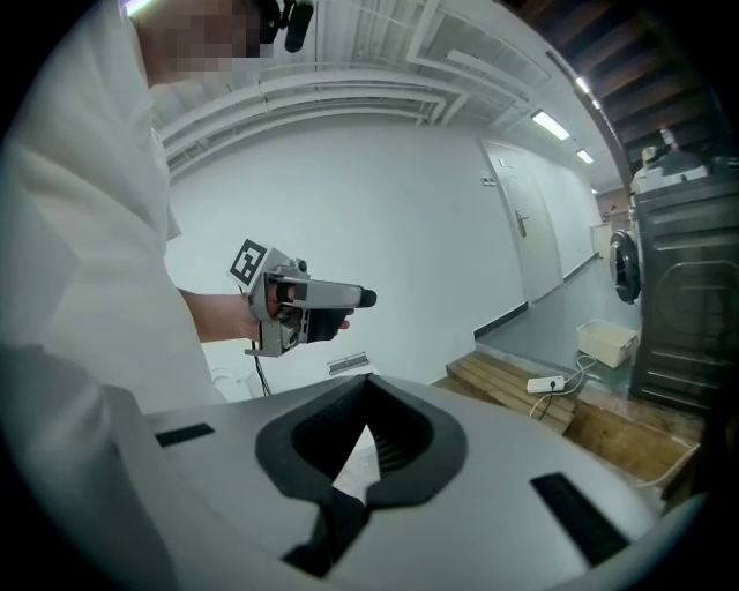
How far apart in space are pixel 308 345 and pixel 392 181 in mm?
1451

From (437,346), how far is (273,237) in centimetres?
155.1

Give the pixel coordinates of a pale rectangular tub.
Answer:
(606, 339)

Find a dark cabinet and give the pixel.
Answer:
[687, 306]

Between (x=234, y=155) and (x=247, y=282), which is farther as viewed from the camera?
(x=234, y=155)

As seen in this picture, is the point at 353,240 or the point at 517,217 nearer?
the point at 353,240

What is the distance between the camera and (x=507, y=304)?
1558 millimetres

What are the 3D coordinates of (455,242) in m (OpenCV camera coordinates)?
(0.748, -0.432, 1.422)

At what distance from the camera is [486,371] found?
112.5 cm

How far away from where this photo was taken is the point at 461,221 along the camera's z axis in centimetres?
144.0

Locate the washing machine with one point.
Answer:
(625,268)

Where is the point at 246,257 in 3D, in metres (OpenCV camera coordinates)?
(-0.158, -0.043, 0.194)

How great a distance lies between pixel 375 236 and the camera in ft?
4.21

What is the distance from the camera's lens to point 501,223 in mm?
1555

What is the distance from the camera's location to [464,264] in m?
1.44

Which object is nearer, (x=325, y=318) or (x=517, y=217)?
(x=325, y=318)

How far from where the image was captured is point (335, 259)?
1228 millimetres

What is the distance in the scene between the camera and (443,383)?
51.55 inches

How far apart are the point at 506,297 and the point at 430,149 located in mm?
1687

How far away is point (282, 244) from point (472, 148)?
7.453ft
